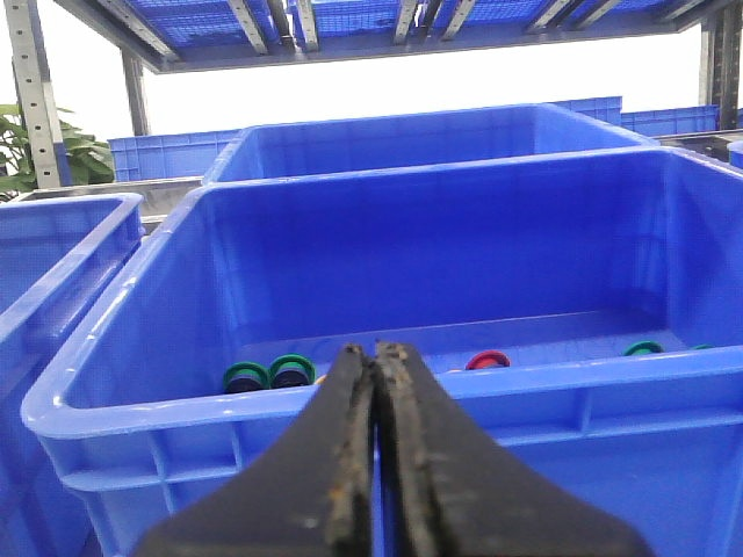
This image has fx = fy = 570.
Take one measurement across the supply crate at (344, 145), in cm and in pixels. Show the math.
Physical size ~ 43.1 cm
Edge pixels: (220, 156), (605, 123)
Size in pixels = sqrt((605 - 220)**2 + (156 - 123)**2) = 386 px
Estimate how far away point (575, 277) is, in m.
0.545
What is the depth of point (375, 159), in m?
0.821
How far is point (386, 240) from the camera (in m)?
0.516
